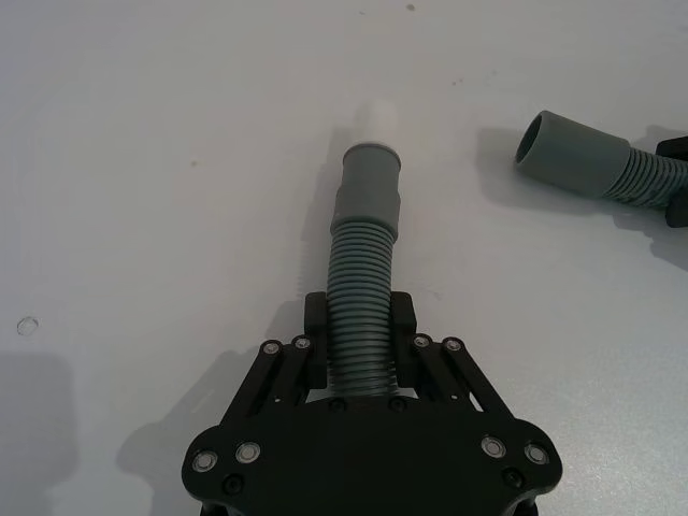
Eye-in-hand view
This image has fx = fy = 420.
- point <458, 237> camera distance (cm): 21.1
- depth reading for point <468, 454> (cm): 9.6
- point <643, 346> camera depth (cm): 19.3
